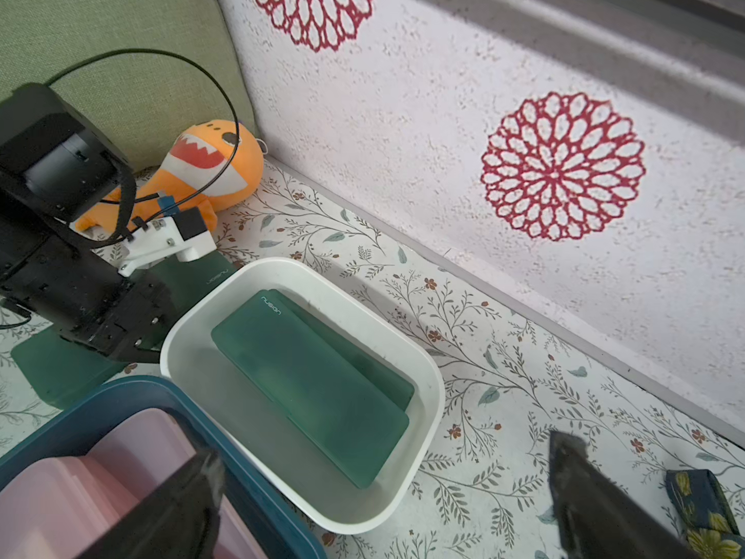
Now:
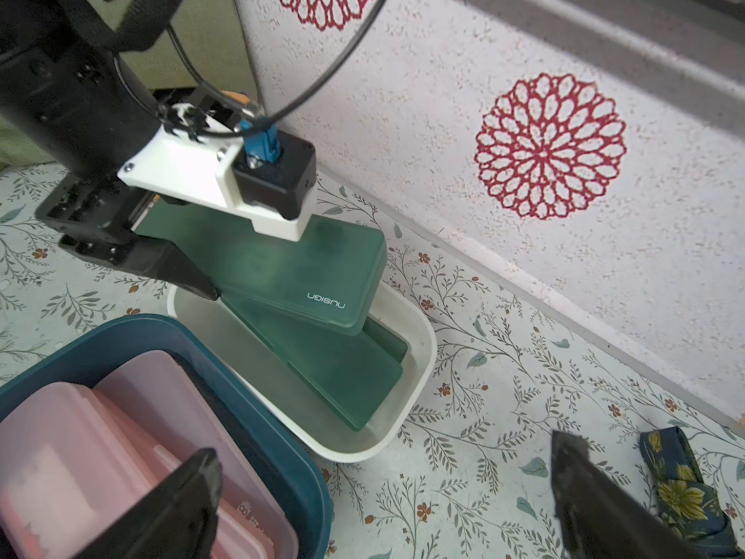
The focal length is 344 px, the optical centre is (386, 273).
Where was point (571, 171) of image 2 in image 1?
[584, 193]
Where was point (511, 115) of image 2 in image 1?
[518, 135]
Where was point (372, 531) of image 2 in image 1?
out of view
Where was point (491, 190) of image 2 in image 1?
[499, 211]
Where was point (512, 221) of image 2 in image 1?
[522, 242]
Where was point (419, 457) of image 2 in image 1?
[430, 510]
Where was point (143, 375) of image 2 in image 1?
[138, 436]
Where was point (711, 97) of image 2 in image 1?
[742, 115]
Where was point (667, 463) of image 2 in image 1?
[697, 509]
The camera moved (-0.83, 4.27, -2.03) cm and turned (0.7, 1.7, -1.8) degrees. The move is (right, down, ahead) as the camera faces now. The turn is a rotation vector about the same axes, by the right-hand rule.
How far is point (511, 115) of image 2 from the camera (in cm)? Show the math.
Same point in image 1: (518, 135)
Lens distortion: small, but non-square pixels can throw off triangulation
Depth by eye ≈ 41.9 cm
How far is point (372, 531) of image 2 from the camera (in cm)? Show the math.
Same point in image 1: out of view, so can't triangulate
Depth by eye ≈ 30.0 cm
